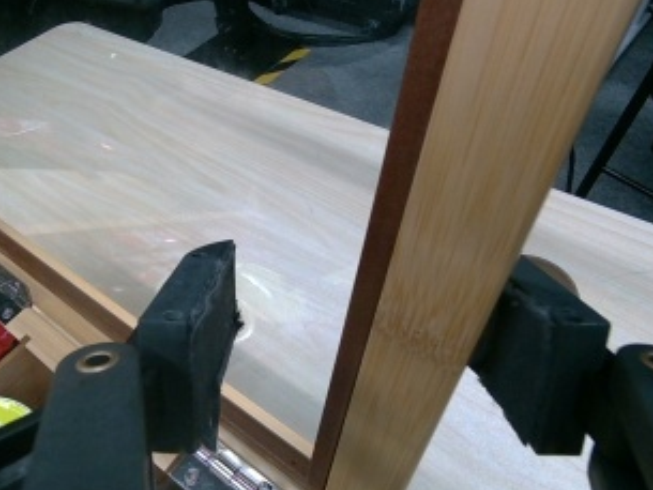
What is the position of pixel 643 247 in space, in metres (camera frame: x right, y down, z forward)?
(0.190, 0.001, 0.285)

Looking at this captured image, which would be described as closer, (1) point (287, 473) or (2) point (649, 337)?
(1) point (287, 473)

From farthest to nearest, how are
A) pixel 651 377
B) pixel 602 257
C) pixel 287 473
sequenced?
pixel 602 257 > pixel 287 473 > pixel 651 377

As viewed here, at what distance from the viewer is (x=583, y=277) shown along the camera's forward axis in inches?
10.79

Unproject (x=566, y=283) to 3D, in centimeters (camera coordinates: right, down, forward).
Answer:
(13.7, 2.2, 27.1)

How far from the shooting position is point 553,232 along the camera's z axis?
0.970ft

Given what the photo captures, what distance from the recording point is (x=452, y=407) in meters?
0.232

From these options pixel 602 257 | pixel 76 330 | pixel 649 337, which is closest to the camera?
pixel 76 330

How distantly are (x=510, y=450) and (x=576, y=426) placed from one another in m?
0.166

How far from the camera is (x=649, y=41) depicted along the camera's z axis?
1.543 metres

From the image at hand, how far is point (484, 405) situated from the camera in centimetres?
23.1

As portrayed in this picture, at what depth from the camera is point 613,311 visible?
26.0cm

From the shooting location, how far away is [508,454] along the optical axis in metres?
0.217

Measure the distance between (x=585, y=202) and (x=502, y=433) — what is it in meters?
0.169

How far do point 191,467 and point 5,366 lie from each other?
0.088 meters

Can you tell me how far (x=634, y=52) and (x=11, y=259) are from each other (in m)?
1.840

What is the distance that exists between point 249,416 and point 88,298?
8.4 cm

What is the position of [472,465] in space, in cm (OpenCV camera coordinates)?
(6.7, 10.1, 21.5)

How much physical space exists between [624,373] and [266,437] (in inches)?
4.55

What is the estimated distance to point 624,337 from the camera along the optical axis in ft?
0.821

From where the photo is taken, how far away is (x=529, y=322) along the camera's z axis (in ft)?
0.243
